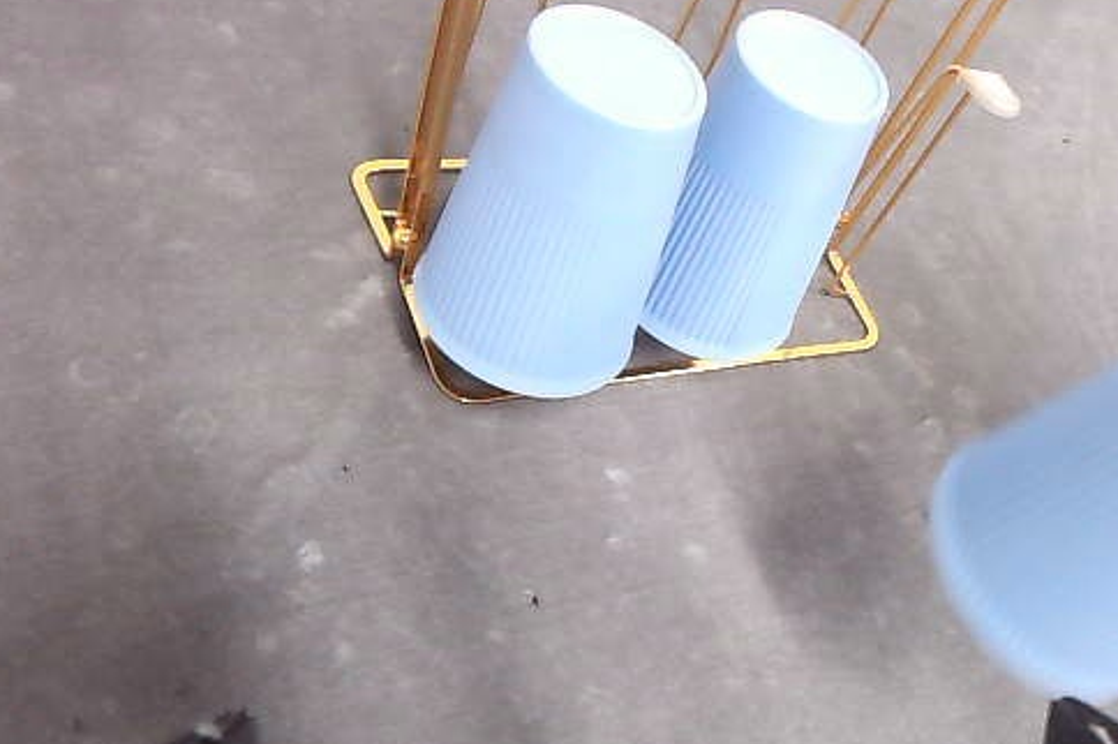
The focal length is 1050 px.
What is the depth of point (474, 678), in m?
0.35
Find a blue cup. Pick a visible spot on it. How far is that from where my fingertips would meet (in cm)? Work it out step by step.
Where the fingertips would meet: at (663, 737), depth ≈ 12.3 cm
Blue cup: at (537, 269), depth ≈ 33.2 cm
Forward = object depth - fingertip depth = 33.2 - 12.3 = 20.9 cm
Right of the fingertips ≈ -3.8 cm
Down from the fingertips ≈ -9.8 cm
Straight-line distance = sqrt(forward^2 + right^2 + down^2) = sqrt(20.9^2 + (-3.8)^2 + (-9.8)^2) = 23.4 cm
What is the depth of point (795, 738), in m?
0.39
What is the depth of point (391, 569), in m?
0.36
